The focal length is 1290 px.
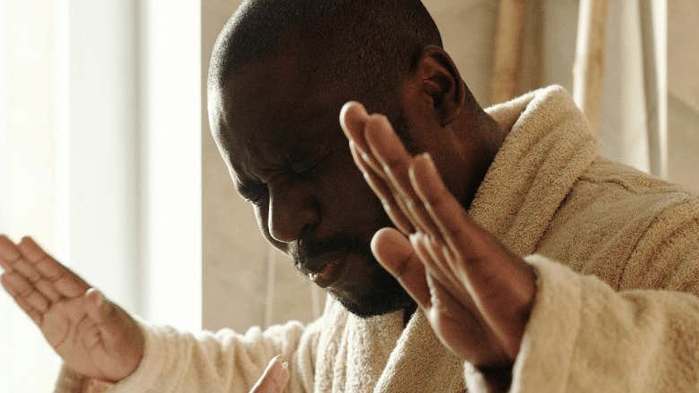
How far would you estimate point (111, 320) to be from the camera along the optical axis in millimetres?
1344

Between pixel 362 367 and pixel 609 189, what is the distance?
11.7 inches

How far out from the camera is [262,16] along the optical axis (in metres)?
1.09

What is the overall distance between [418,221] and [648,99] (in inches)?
41.0

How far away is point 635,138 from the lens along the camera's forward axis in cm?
166

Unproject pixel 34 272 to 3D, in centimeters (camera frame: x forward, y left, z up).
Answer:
(133, 33, -8)

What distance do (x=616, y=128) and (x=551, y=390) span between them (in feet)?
3.65

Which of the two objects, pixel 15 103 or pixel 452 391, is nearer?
pixel 452 391

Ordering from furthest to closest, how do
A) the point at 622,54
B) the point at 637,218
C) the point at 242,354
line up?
the point at 622,54
the point at 242,354
the point at 637,218

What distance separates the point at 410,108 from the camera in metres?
1.08

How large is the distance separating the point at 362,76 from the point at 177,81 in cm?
82

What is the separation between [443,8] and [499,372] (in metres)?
1.26

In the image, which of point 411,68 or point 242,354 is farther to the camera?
point 242,354

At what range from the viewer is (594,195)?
1.06 m

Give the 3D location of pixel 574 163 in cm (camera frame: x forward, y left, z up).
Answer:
(109, -18, 3)

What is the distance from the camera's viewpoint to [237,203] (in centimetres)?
173

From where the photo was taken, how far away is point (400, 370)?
105 centimetres

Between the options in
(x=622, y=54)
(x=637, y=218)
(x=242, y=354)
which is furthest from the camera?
(x=622, y=54)

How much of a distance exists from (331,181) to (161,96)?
91 centimetres

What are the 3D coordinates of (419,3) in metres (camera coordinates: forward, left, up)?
(1.11, -0.06, 0.16)

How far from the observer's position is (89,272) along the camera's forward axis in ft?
6.33

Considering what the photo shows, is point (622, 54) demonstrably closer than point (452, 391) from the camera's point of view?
No

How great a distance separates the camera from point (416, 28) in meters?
1.12
